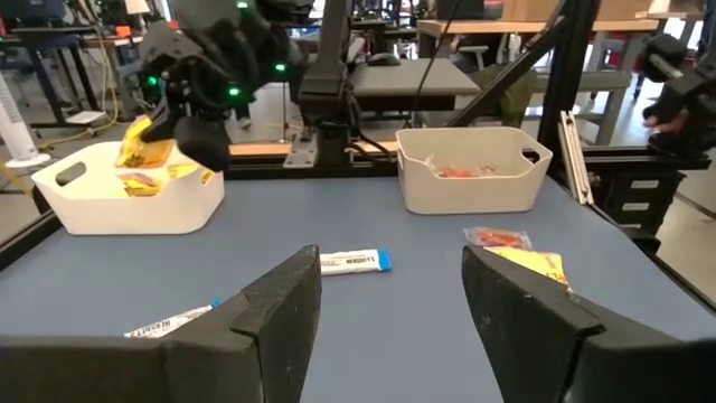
Along the line the hand is pointing, how far ahead of the fingertips does the yellow packet at <142, 155> lie?
1: 340 mm
2: 1612 mm
3: 740 mm
1
Determine if the yellow packet at <142, 155> is positioned left of the end effector.
1: No
2: Yes
2
